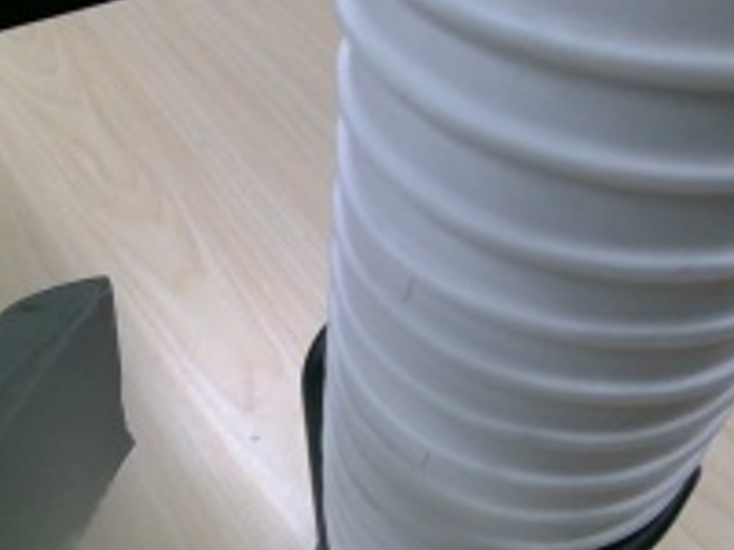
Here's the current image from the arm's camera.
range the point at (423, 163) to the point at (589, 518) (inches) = 3.5
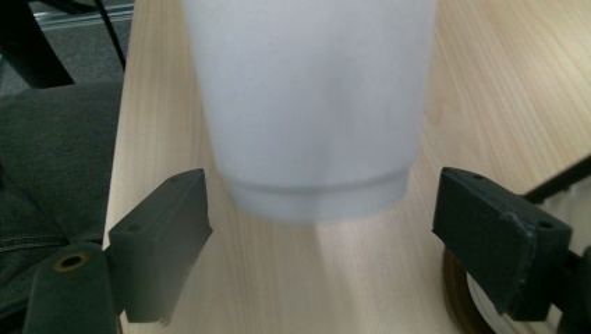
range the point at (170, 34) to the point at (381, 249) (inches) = 9.8
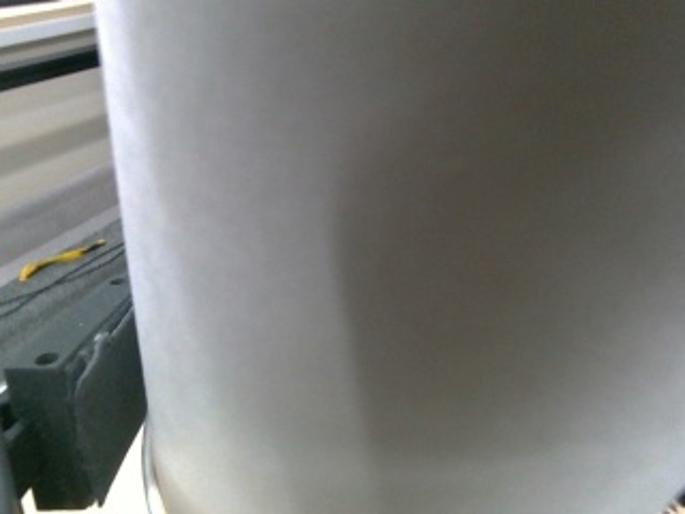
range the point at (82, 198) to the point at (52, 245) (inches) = 11.9
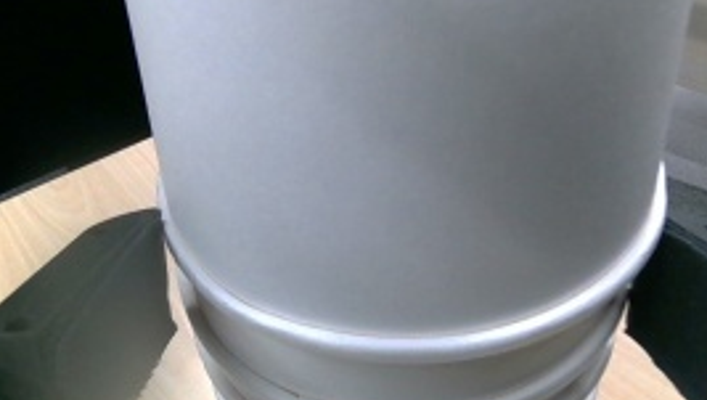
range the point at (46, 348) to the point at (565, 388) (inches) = 2.6
